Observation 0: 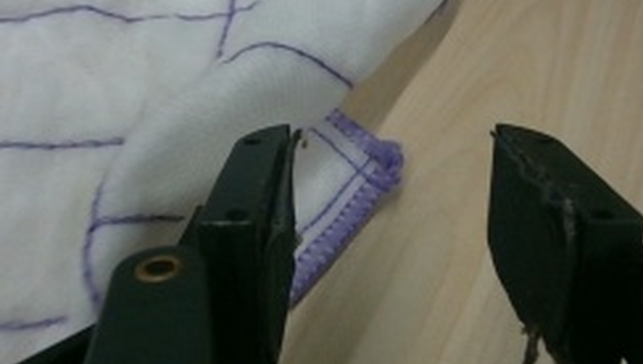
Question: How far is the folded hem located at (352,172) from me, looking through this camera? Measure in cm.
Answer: 15.5 cm

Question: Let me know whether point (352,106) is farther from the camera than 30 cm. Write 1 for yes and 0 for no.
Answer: 0

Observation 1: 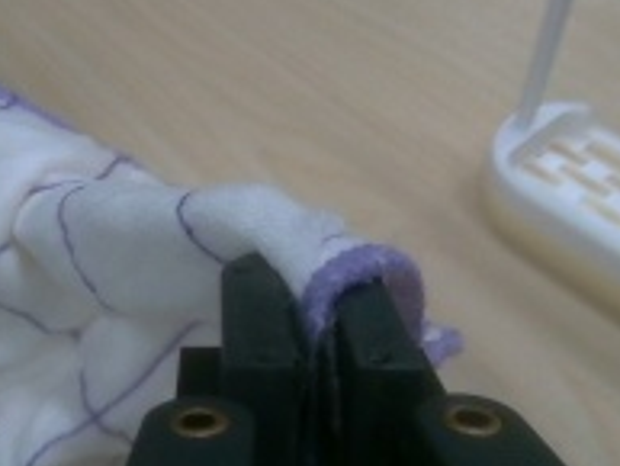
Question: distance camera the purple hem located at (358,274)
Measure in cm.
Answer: 9.8 cm

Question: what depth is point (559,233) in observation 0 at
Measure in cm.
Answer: 7.5 cm

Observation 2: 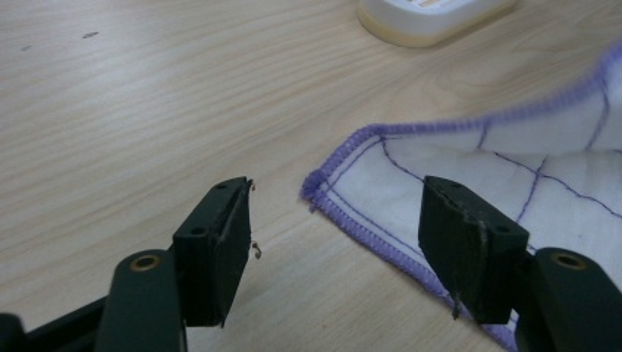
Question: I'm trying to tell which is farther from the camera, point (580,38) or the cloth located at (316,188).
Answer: Point (580,38)

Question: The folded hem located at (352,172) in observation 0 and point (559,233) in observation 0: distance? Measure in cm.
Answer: 8.4 cm

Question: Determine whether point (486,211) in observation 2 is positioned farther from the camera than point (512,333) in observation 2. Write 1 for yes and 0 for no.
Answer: 0

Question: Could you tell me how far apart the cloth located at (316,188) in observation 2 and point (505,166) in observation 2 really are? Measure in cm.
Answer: 10.5 cm

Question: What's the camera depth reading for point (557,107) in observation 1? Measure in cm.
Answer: 30.6 cm

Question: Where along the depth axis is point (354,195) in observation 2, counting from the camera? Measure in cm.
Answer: 14.9 cm

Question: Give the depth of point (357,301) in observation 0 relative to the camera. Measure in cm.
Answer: 14.1 cm

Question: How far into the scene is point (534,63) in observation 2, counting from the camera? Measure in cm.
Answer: 22.6 cm

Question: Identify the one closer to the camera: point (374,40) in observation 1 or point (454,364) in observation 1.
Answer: Point (454,364) in observation 1

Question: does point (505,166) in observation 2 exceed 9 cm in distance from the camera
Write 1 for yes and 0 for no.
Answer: 1

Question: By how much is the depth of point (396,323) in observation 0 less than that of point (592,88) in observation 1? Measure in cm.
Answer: 21.8 cm

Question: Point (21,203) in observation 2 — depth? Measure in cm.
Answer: 12.9 cm

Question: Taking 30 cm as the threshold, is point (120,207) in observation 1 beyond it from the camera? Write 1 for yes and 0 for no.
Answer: 0

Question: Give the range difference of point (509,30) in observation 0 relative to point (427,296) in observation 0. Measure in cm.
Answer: 4.4 cm

